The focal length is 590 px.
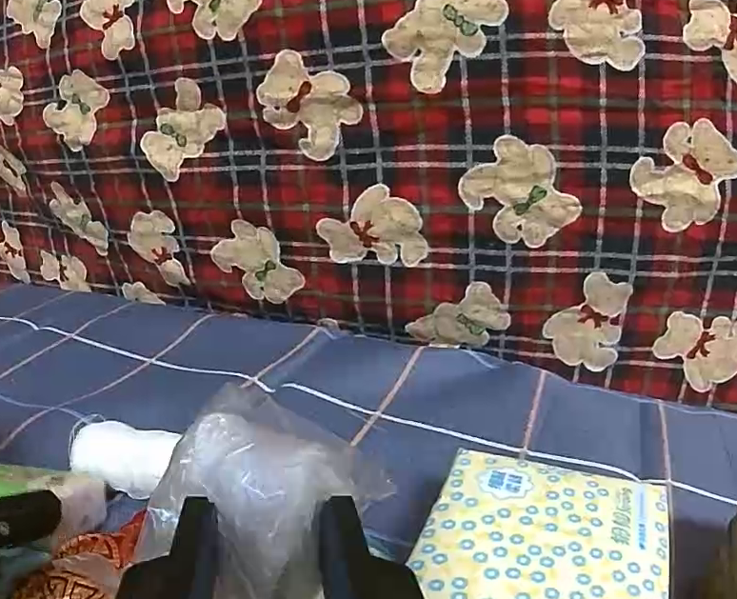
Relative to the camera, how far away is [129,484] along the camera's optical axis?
0.25 metres

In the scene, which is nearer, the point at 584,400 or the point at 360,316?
the point at 584,400

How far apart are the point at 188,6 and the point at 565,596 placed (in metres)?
0.41

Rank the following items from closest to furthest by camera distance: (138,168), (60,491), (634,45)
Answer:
1. (60,491)
2. (634,45)
3. (138,168)

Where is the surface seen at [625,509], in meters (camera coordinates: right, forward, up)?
(0.098, 0.192, -0.073)

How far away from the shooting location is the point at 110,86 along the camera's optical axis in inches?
16.19

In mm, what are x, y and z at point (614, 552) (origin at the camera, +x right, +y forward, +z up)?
(86, 171, -81)

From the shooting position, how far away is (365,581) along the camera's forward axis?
0.09 m

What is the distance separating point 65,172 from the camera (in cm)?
46.3

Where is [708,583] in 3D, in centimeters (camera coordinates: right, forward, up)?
(15.6, 20.4, -11.5)

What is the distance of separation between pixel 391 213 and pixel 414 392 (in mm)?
118

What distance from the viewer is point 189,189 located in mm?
425

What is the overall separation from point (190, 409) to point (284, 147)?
18.8cm

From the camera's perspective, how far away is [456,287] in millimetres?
400

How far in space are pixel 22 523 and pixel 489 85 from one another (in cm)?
33.2

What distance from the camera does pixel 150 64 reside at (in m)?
0.39

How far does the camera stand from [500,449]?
12.52 inches

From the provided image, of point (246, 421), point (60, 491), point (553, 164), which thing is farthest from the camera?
point (553, 164)

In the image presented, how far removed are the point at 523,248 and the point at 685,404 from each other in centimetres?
16.2

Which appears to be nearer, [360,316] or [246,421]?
[246,421]

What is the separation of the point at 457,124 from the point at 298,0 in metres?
0.13

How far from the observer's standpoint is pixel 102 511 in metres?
0.22

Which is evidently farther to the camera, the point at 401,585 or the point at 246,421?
the point at 246,421
